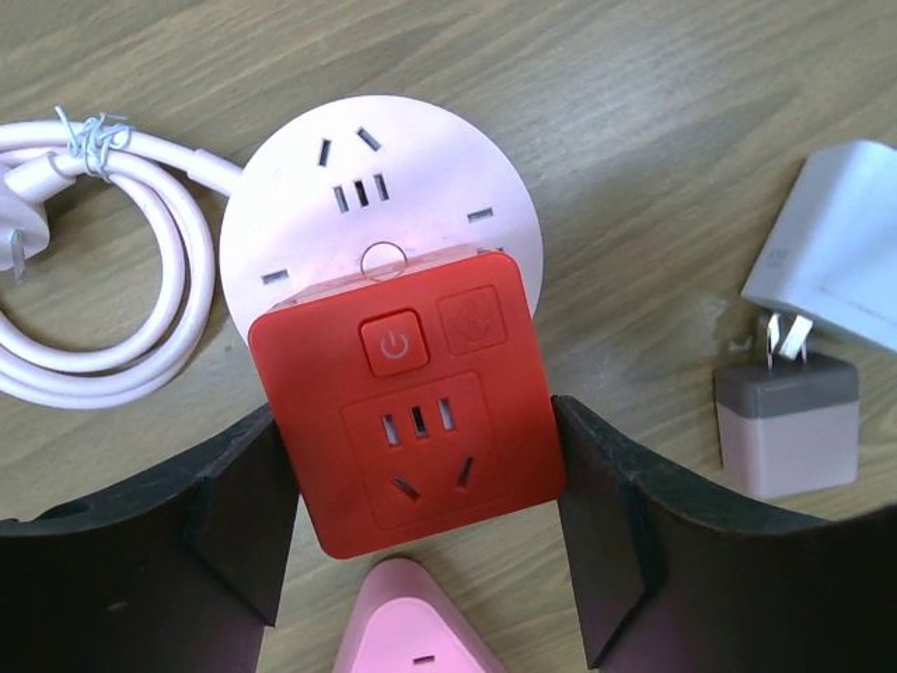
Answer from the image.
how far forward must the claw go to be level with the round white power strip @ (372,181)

About 6.1 cm

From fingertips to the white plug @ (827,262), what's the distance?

About 13.4 cm

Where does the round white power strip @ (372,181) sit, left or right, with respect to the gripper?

Left

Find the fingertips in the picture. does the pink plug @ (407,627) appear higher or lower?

Lower

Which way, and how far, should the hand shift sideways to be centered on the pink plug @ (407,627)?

Left: 1.0 cm

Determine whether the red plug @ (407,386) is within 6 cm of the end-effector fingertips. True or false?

True

